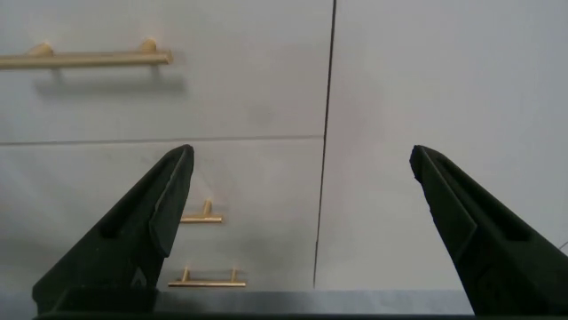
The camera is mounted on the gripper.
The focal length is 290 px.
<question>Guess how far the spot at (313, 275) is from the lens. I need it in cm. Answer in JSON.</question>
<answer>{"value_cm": 58.0}</answer>
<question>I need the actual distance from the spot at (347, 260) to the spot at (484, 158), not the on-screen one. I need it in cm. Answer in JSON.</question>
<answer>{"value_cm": 29.4}</answer>
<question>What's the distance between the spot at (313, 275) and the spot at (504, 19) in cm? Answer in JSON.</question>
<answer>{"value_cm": 50.9}</answer>
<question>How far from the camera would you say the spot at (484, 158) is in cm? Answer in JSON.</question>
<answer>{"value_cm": 33.7}</answer>
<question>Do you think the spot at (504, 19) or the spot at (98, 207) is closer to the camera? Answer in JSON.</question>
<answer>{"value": "spot at (504, 19)"}</answer>
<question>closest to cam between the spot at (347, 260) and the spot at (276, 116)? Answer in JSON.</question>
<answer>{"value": "spot at (276, 116)"}</answer>
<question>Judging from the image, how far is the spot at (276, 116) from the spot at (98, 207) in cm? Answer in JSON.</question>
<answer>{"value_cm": 29.6}</answer>
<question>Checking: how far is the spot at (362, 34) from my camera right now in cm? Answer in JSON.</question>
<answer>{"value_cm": 22.7}</answer>
